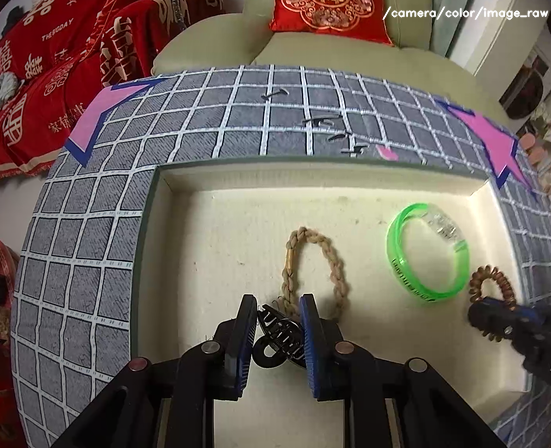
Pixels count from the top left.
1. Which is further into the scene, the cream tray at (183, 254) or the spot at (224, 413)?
The cream tray at (183, 254)
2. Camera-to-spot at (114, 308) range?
13.5 centimetres
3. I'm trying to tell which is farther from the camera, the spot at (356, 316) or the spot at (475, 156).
The spot at (475, 156)
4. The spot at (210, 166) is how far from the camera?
15.2 centimetres
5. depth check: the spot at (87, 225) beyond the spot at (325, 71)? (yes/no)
No
